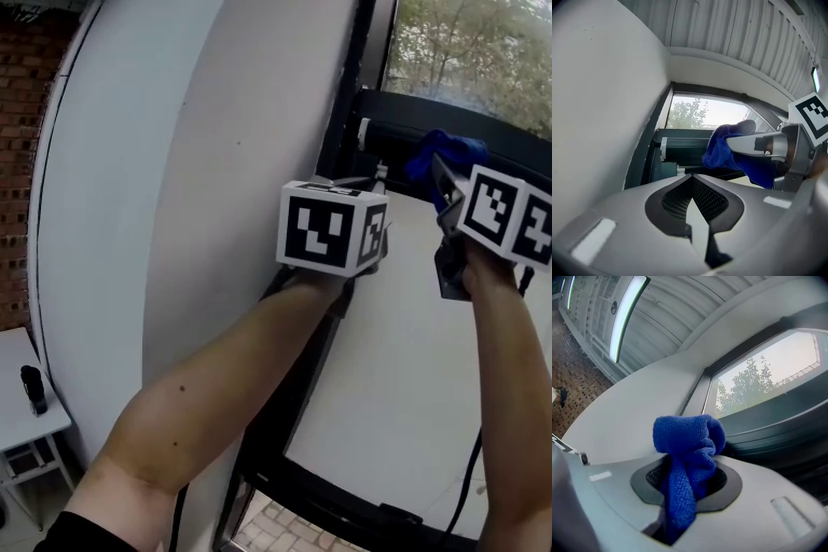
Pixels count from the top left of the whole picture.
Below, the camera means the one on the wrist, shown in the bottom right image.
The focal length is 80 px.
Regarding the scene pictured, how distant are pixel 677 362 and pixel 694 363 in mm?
234

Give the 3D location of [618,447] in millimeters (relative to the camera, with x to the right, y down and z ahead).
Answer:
(-203, 96, 178)

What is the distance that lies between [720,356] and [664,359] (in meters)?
0.560

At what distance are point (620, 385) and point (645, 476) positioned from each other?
1.040 ft

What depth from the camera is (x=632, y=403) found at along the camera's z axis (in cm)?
24.5

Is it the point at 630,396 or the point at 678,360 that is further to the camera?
the point at 678,360

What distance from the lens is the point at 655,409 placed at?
303 mm

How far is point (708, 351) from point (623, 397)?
0.815 metres

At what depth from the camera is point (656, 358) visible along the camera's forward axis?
109.7cm

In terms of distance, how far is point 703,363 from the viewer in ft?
2.536

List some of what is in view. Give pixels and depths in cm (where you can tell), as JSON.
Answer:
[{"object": "dark bar", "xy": [791, 431]}, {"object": "cloth", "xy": [688, 447], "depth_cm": 7.6}]

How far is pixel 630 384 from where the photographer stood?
25.7 centimetres

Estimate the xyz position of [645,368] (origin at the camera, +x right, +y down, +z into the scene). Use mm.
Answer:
(-208, -213, 321)

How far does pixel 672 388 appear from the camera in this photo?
40.0 centimetres

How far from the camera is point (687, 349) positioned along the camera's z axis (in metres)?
0.765

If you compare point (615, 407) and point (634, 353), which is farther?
point (634, 353)

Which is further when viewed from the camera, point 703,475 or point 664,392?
point 664,392

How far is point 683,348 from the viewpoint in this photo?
774mm
